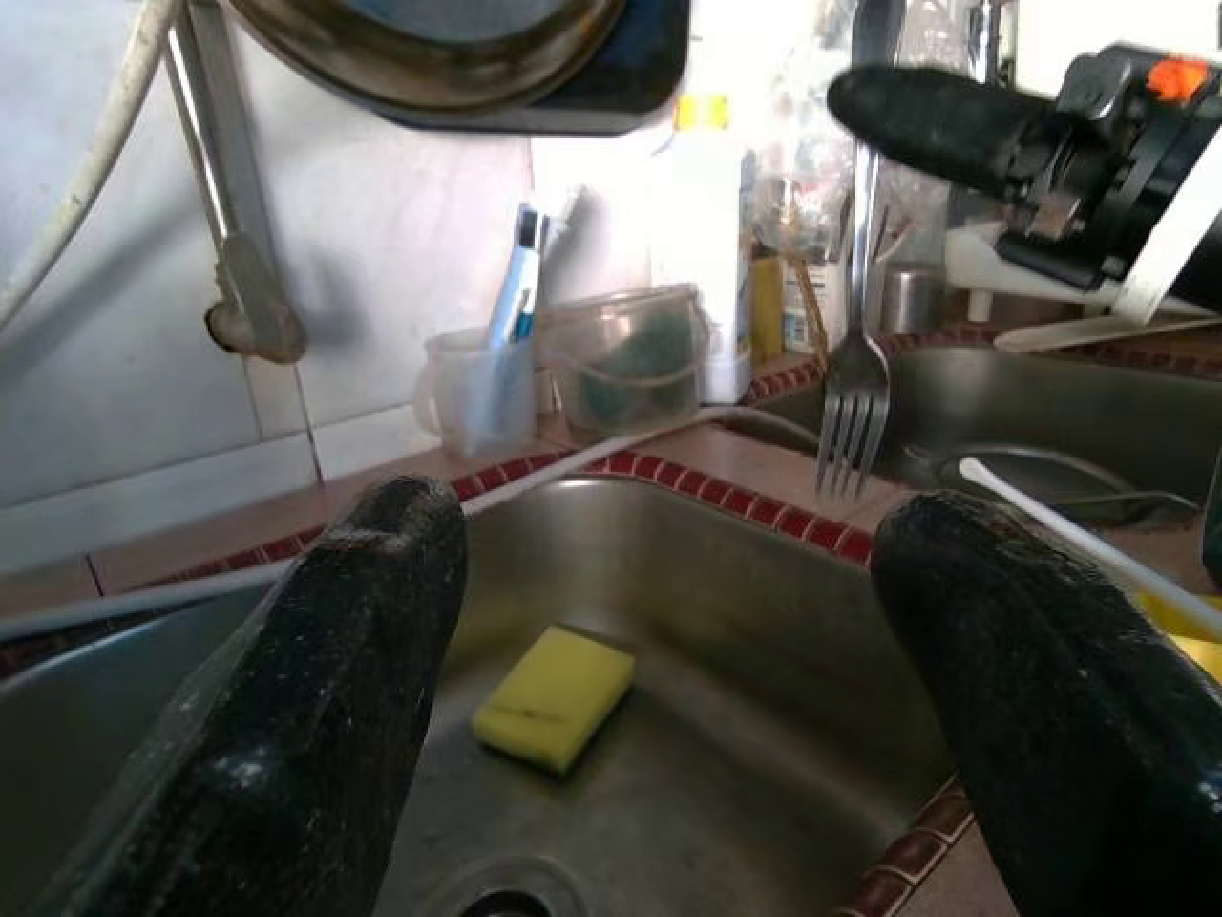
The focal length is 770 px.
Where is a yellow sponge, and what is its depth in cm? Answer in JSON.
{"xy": [562, 688], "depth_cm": 49.5}
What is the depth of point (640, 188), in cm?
58.5
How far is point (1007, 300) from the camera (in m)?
0.80
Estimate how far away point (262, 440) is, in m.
0.47
